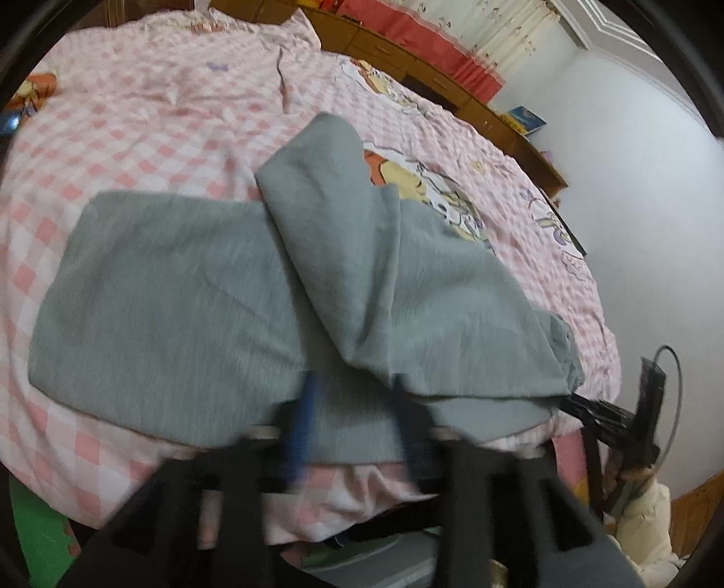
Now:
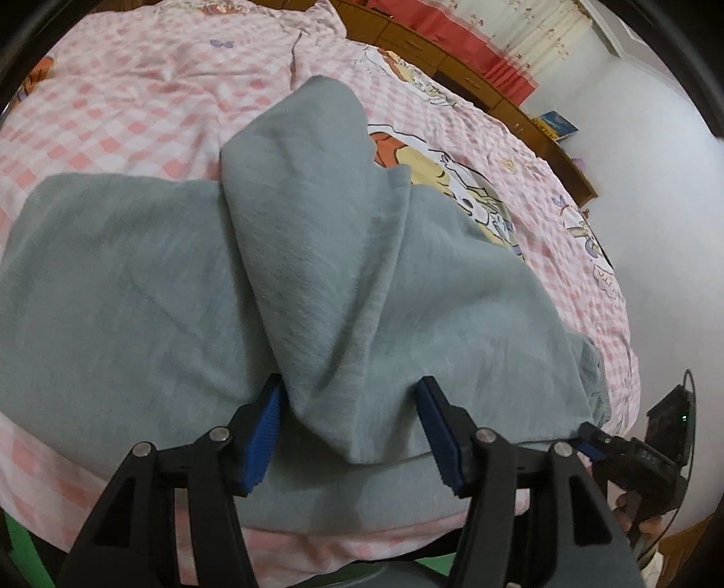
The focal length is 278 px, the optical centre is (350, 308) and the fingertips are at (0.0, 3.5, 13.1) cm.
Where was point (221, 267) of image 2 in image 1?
[276, 267]
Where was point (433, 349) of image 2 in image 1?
[426, 319]
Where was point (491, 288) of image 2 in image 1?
[465, 275]
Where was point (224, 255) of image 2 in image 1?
[277, 258]
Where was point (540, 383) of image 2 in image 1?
[513, 348]
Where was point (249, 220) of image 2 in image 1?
[296, 233]
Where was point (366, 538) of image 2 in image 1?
[397, 471]
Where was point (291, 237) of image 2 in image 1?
[329, 244]
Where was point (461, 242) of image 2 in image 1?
[440, 240]
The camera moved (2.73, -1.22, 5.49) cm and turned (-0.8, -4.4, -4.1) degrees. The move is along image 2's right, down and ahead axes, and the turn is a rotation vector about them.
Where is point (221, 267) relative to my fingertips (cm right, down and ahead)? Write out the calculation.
Same point in image 1: (276, 267)
Lens distortion: too large to triangulate
Depth by eye ~ 11.5 cm
Right of the camera ~ -5.8 cm
Down from the camera ~ -1.8 cm
From the fingertips = (right, down, depth) - fingertips = (-5.8, -1.8, 11.5) - (0.0, 3.5, 13.1) = (-5.8, -5.3, -1.6) cm
Would the fingertips close on that exact spot? no
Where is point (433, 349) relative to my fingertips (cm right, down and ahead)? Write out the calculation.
Same point in image 1: (426, 319)
Lens distortion: small
Corrected for the turn = (426, 319) rotated by (0.8, 4.4, 4.1) degrees = (449, 322)
Disparity in y = 322 - 349 = -27 px
Pixels from centre = 322 - 308 = 14 px
Depth = (focal length * move down - pixels from centre * move ahead) / disparity = (278 * (-1.22) - 14 * 5.49) / (-27) = (-339.16 - 76.86) / (-27) = -416.02 / (-27) = 15.4 cm
Right of the camera ~ 4.8 cm
Down from the camera ~ 2.3 cm
From the fingertips = (right, down, depth) - fingertips = (4.8, 2.3, 15.4) - (0.0, 3.5, 13.1) = (4.8, -1.2, 2.3) cm
Would the fingertips close on that exact spot? no
